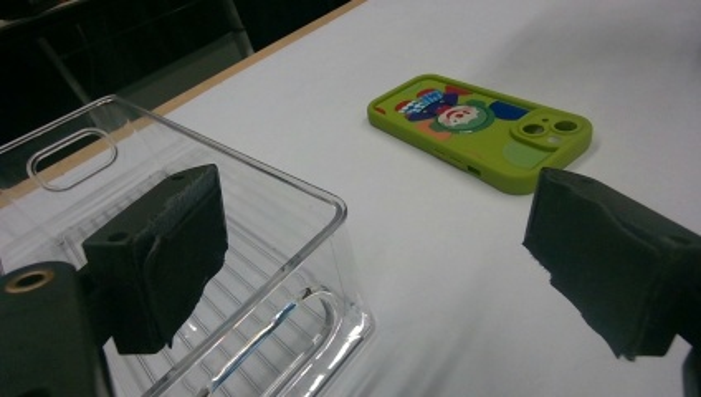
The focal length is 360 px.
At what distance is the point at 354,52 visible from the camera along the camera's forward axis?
0.43m

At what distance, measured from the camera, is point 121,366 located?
177 millimetres

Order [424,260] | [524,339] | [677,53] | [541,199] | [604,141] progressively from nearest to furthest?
[541,199] → [524,339] → [424,260] → [604,141] → [677,53]

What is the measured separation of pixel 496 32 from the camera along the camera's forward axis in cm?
38.7

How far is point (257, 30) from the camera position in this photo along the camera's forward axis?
221.9cm

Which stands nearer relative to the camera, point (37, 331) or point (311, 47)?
point (37, 331)

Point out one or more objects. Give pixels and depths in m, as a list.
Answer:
- bin wall (273, 177): 0.144 m
- case (483, 128): 0.245 m

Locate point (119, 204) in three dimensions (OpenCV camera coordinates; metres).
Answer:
(-0.187, 0.004, 0.289)

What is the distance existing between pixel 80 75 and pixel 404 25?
1.45m

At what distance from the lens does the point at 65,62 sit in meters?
1.30

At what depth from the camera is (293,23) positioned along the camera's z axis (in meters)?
2.39

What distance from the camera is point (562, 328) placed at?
147 mm

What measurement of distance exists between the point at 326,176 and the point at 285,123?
0.10 meters

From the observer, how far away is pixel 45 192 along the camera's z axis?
0.867 feet

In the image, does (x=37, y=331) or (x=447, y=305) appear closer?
(x=37, y=331)

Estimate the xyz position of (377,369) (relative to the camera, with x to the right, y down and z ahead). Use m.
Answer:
(0.012, 0.072, 0.151)

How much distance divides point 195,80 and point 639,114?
181.3 cm

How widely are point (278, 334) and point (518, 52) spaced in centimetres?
33.1
